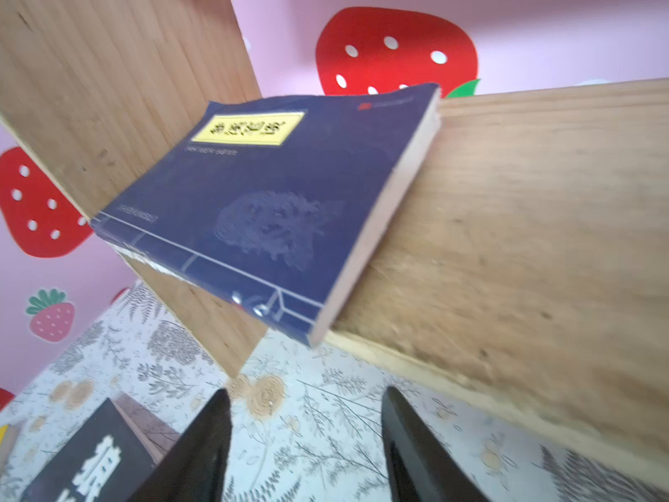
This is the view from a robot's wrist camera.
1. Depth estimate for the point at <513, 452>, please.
0.246 m
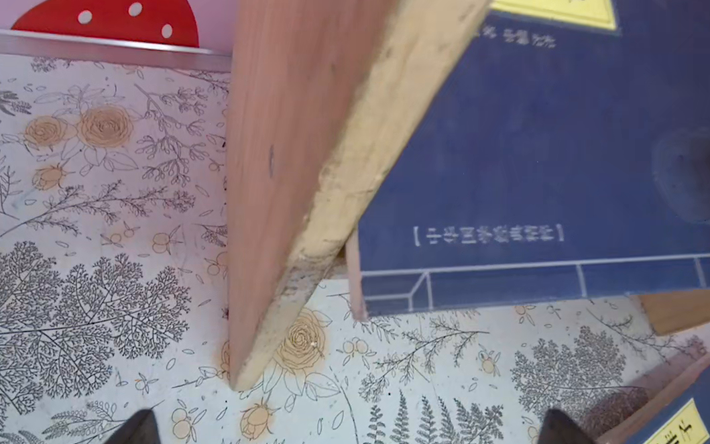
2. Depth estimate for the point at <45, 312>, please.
0.295 m
